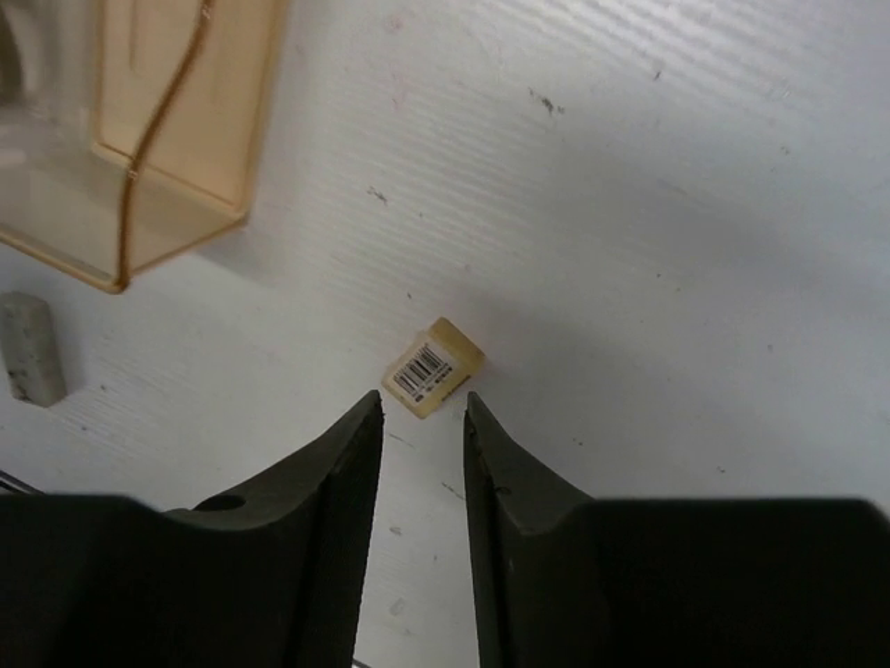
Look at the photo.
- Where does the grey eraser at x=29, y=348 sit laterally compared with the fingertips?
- Centering the tool tip on the grey eraser at x=29, y=348 calls for a sideways translation of 0.19 meters left.
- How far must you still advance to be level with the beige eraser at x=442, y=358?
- Ignoring sideways offset, the beige eraser at x=442, y=358 is ahead of the fingertips along the gripper's pointing direction by 0.03 meters.
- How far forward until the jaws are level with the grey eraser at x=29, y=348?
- The fingertips would draw even with the grey eraser at x=29, y=348 after a forward move of 0.07 meters.
